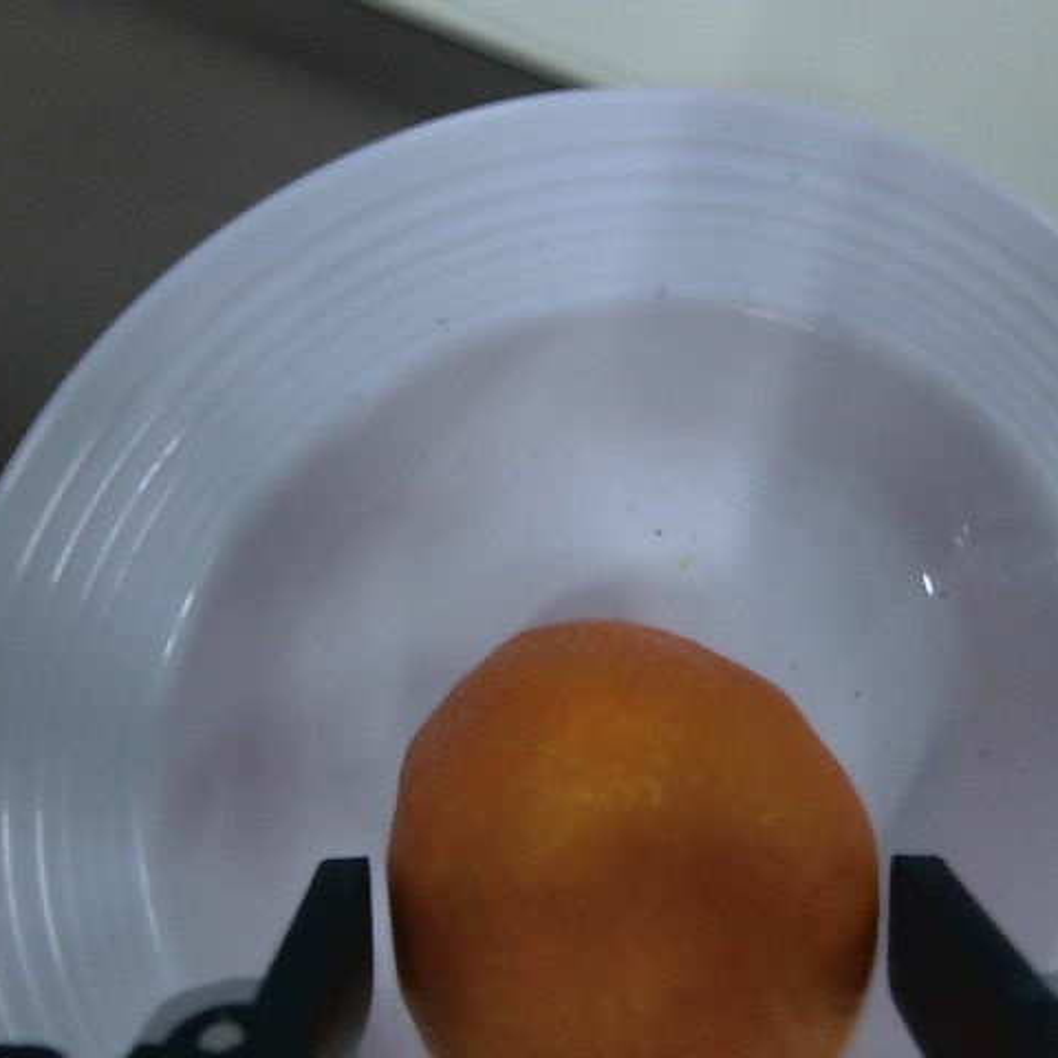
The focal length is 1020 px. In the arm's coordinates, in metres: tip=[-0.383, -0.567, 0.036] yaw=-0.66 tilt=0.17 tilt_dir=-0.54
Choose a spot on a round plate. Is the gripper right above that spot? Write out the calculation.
Round plate: pixel (721, 369)
Going straight down, the gripper lands at: (623, 899)
Gap right in the image ≈ 0.020 m
Gap up in the image ≈ 0.083 m
Image right, in the arm's axes = (cos(yaw), sin(yaw)) = (cos(-0.66), sin(-0.66)) = (0.790, -0.613)
Image up, in the arm's axes = (-sin(yaw), cos(yaw)) = (0.613, 0.790)
Move = gap right · image right + gap up · image up = 0.020 · (0.790, -0.613) + 0.083 · (0.613, 0.790) = (0.067, 0.053) m
Goal = tip + move = (-0.383, -0.567) + (0.067, 0.053) = (-0.316, -0.514) m
Length of the move = √(0.067² + 0.053²) = 0.085 m
Lined up (within 0.02 m)? 0.085 ≥ 0.02, so no
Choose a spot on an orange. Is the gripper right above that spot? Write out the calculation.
Orange: pixel (633, 865)
Going straight down, the gripper lands at: (623, 899)
Gap right in the image ≈ -0.007 m
Gap up in the image ≈ 0.020 m
Image right, in the arm's axes = (cos(yaw), sin(yaw)) = (cos(-0.66), sin(-0.66)) = (0.790, -0.613)
Image up, in the arm's axes = (-sin(yaw), cos(yaw)) = (0.613, 0.790)
Move = gap right · image right + gap up · image up = -0.007 · (0.790, -0.613) + 0.020 · (0.613, 0.790) = (0.007, 0.020) m
Goal = tip + move = (-0.383, -0.567) + (0.007, 0.020) = (-0.376, -0.547) m
Length of the move = √(0.007² + 0.020²) = 0.021 m
Lined up (within 0.02 m)? 0.021 ≥ 0.02, so no
